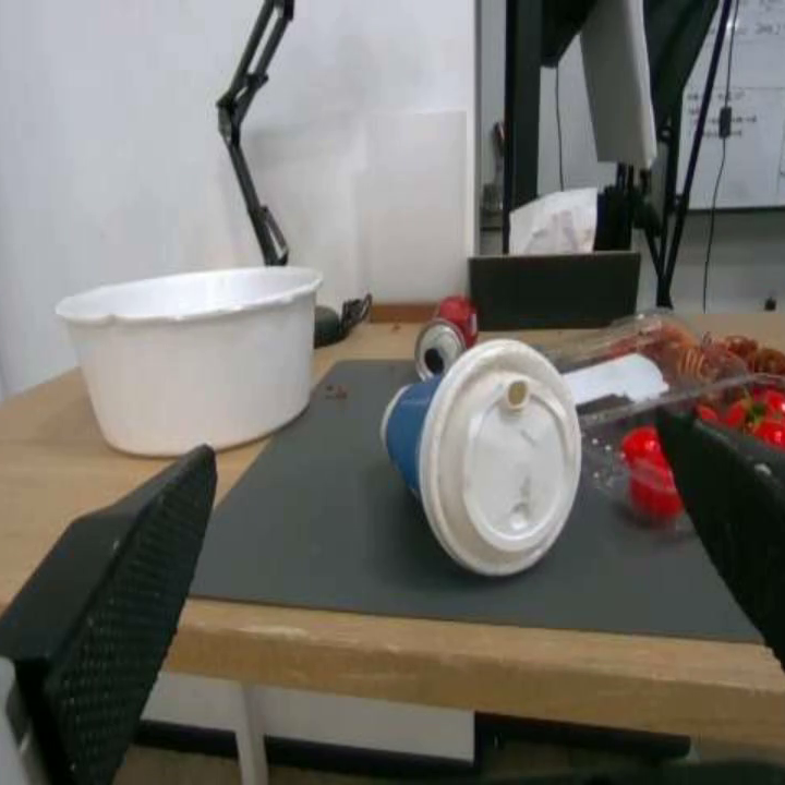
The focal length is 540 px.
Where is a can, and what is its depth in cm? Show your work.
Position in the image: (481, 437)
Endpoints: (422, 503), (576, 413)
Size in the image = sqrt((576 - 422)^2 + (503 - 413)^2) = 178 px
Real size: about 8.7 cm
Distance from the camera = focal length * real size / size in the image = 540 * 8.7 / 178 = 26.4 cm
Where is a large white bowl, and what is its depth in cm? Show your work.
Position in the image: (193, 358)
Endpoints: (85, 379), (312, 344)
Size in the image = sqrt((312 - 85)^2 + (379 - 344)^2) = 230 px
Real size: about 18.0 cm
Distance from the camera = focal length * real size / size in the image = 540 * 18.0 / 230 = 42.3 cm
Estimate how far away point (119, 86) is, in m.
0.868
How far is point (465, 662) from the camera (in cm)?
22.9
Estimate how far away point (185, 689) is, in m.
1.190
